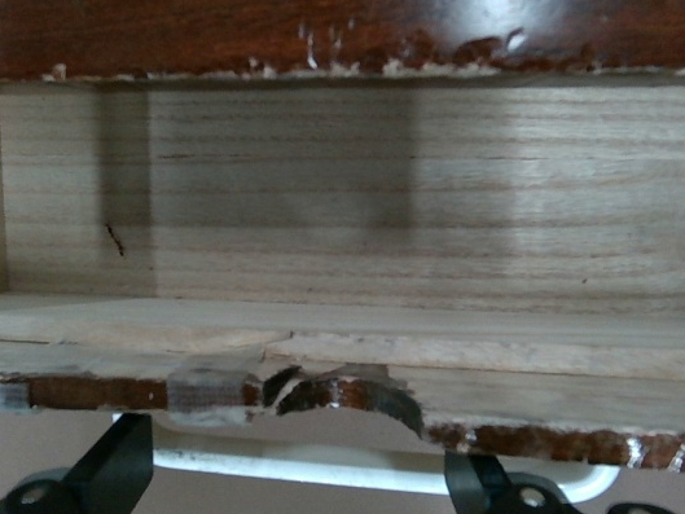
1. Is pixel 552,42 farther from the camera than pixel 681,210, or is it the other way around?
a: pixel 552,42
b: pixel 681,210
b
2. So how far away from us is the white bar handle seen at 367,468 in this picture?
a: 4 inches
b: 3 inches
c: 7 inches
c
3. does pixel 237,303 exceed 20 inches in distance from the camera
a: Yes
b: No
b
